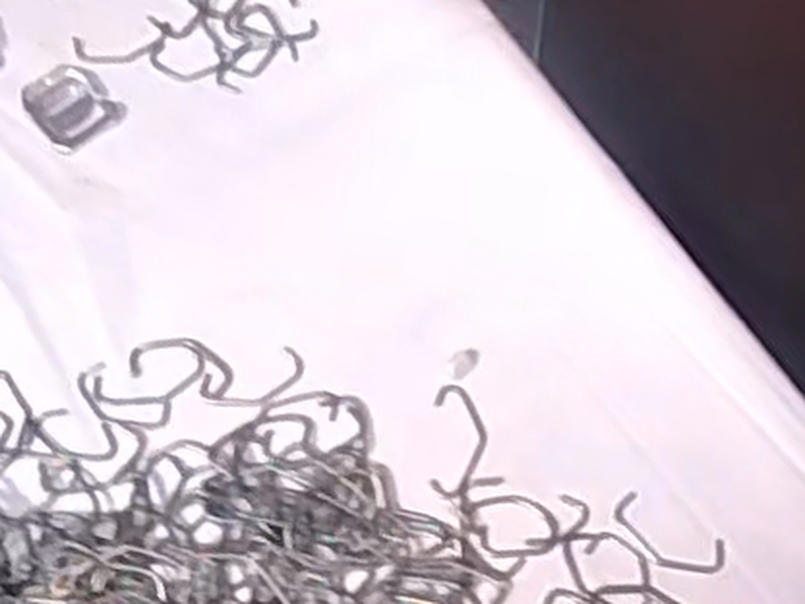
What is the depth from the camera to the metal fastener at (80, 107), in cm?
49.4
